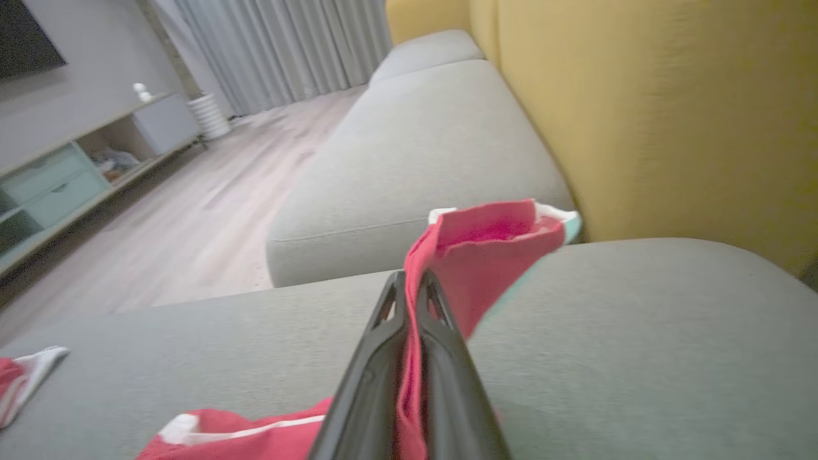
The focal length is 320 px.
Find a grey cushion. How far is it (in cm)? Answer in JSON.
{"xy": [432, 145], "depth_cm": 63.2}
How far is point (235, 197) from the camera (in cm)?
169.6
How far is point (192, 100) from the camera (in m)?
2.82
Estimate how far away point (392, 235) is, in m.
0.52
